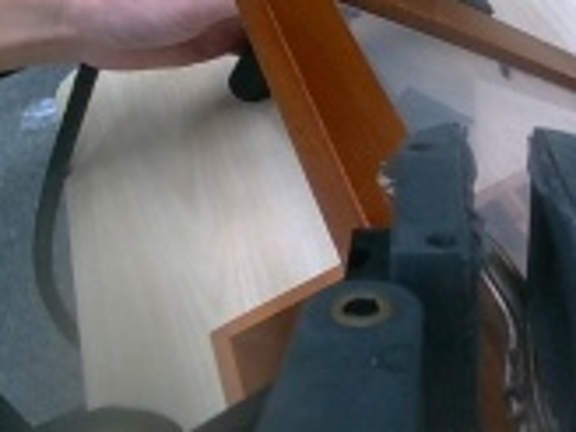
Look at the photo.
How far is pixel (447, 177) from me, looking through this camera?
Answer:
93 mm.
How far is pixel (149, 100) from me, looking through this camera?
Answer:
503 mm.
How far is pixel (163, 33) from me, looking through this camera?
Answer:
372 mm.
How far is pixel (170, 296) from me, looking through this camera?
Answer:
403 mm.
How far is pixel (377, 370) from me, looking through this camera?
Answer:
65 mm.
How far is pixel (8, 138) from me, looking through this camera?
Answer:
1731 mm.
